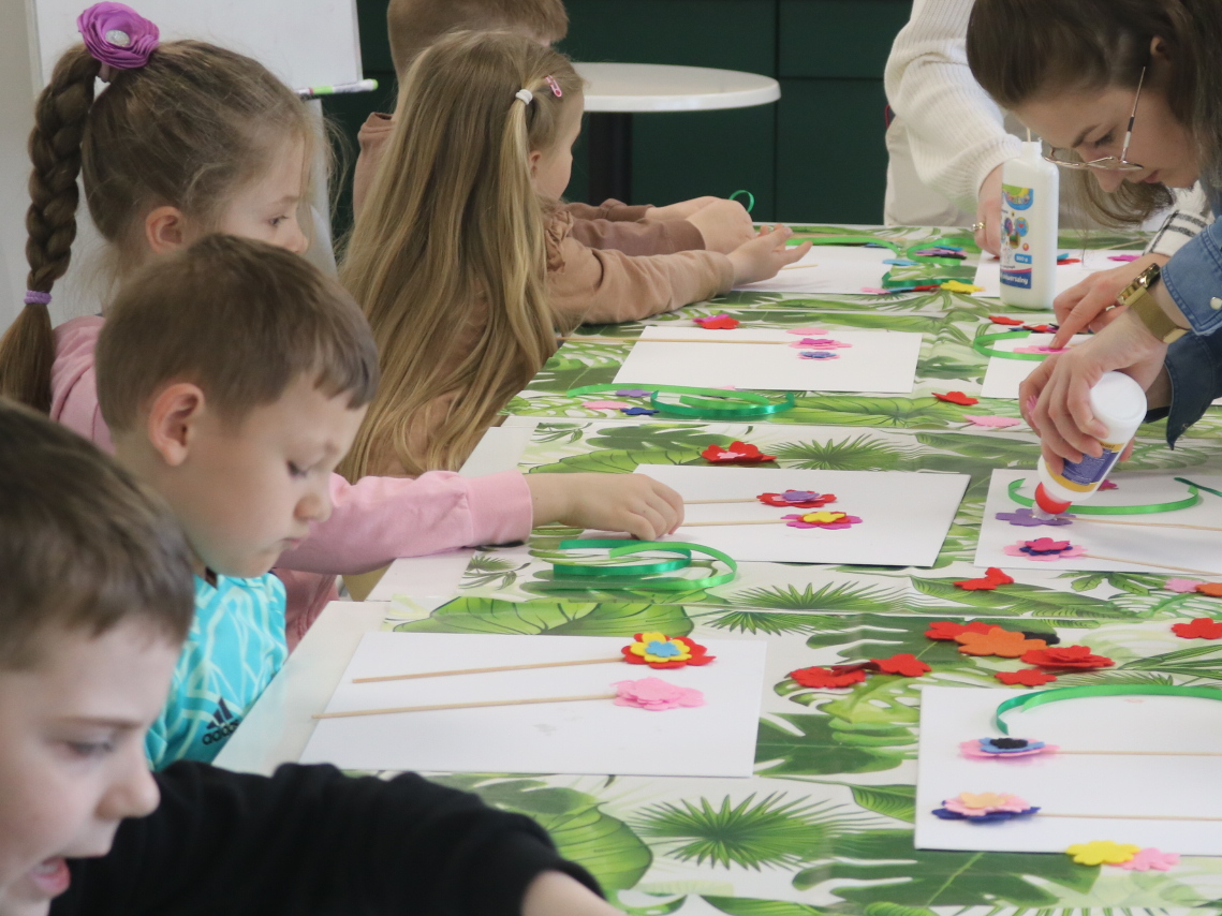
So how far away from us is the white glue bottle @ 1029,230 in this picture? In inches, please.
around 114.1 inches
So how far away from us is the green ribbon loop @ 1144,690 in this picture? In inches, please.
around 78.7 inches
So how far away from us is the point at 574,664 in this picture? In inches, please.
around 79.6 inches
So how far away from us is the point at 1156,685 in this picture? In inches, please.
around 79.0 inches
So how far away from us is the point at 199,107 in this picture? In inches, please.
around 97.3 inches
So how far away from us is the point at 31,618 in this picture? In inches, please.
around 63.7 inches
